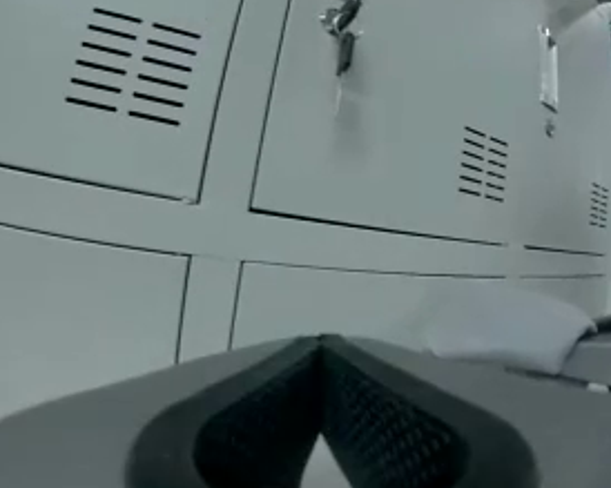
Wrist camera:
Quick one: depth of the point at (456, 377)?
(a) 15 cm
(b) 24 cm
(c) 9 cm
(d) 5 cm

(c) 9 cm

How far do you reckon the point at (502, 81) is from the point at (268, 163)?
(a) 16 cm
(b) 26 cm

(b) 26 cm

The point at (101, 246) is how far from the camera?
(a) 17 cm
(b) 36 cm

(a) 17 cm

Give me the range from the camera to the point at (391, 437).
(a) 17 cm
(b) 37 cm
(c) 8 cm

(c) 8 cm

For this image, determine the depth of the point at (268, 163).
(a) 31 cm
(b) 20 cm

(b) 20 cm

